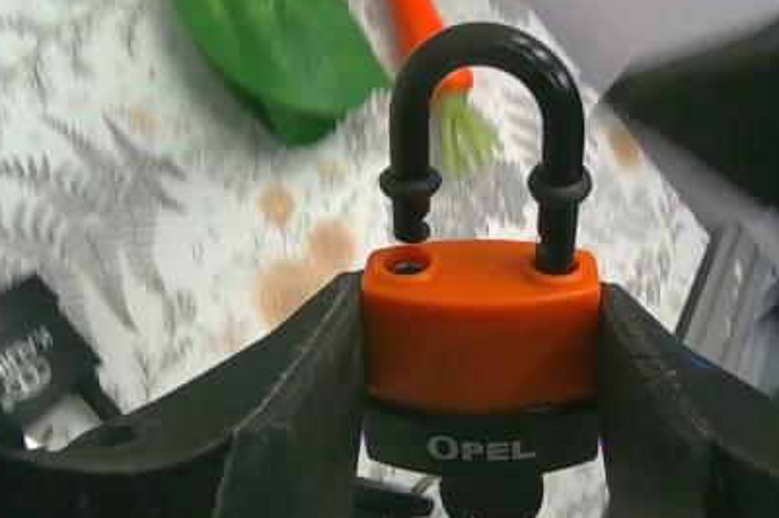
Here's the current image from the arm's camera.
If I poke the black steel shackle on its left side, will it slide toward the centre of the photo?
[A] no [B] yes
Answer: [A] no
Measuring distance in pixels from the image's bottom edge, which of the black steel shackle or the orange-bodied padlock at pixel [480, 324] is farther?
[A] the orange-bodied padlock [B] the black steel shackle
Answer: [B] the black steel shackle
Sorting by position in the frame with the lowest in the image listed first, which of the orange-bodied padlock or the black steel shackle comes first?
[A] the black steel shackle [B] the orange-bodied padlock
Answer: [B] the orange-bodied padlock
